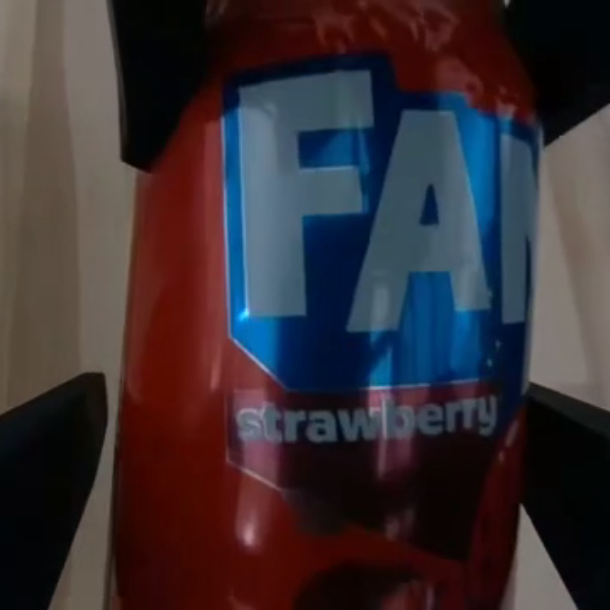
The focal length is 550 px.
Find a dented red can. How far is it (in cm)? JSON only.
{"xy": [322, 431], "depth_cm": 6.3}
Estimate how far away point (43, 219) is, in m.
0.25
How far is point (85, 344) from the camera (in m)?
0.23
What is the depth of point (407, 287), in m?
0.06
